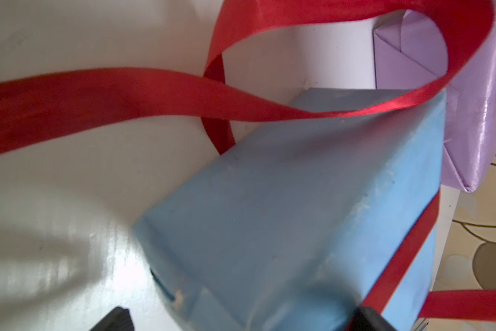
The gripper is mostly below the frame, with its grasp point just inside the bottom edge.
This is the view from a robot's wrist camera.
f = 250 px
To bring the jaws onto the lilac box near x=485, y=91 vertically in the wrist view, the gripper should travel 6.2cm up.
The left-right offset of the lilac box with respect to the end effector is 16.1cm right.
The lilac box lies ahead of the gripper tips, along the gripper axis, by 10.9cm.
